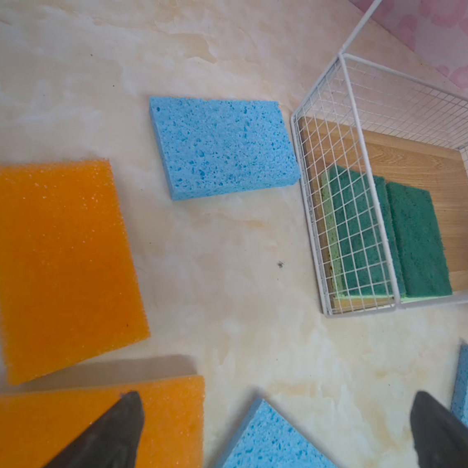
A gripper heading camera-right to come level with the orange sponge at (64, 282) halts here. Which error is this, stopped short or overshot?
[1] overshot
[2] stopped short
[1] overshot
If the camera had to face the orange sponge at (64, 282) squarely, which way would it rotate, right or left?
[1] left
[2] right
[1] left
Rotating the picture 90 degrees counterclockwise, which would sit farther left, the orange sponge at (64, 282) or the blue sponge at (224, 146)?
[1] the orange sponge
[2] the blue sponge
[2] the blue sponge
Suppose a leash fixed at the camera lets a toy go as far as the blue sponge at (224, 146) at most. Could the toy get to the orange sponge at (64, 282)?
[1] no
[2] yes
[2] yes
